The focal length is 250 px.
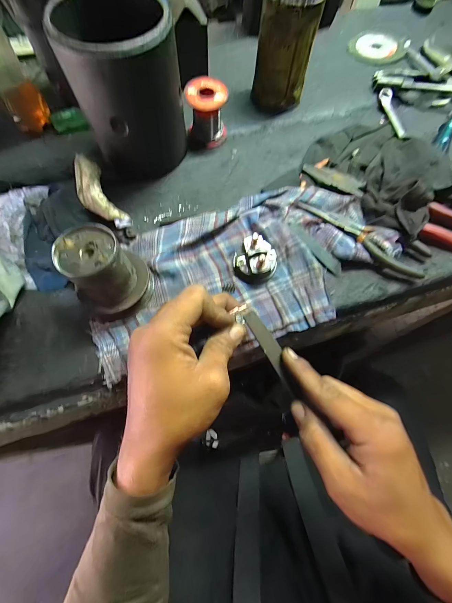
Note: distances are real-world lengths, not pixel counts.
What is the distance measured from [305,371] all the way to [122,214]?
25.0 centimetres

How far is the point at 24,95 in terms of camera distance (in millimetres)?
320

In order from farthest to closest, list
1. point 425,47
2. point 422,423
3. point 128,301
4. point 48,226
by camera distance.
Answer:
point 422,423 → point 425,47 → point 48,226 → point 128,301

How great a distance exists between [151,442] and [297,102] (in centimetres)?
48.8

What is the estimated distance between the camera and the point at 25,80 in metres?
0.314

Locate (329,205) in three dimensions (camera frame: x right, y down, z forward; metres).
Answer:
(0.125, -0.116, 0.307)

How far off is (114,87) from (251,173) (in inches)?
6.95

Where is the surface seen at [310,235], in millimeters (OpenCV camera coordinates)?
(96, -75, 289)

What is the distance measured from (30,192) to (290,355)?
0.355 meters

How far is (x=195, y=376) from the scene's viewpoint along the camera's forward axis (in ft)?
0.589

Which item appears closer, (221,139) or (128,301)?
(128,301)

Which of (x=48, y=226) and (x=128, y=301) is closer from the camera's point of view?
(x=128, y=301)

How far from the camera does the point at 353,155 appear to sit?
1.139 ft

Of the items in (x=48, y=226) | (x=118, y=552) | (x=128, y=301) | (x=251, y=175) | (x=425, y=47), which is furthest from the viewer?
(x=425, y=47)

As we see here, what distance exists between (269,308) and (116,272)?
0.488 ft

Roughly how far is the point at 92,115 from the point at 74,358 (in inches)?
9.84

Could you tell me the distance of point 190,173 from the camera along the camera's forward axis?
1.106 feet

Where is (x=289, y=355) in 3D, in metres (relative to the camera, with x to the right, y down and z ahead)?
(0.056, 0.047, 0.223)

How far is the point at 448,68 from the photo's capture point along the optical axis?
42.6 centimetres

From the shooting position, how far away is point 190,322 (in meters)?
0.186

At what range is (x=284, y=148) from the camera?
359 millimetres

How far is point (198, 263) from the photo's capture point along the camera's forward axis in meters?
0.287

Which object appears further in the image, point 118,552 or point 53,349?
point 53,349
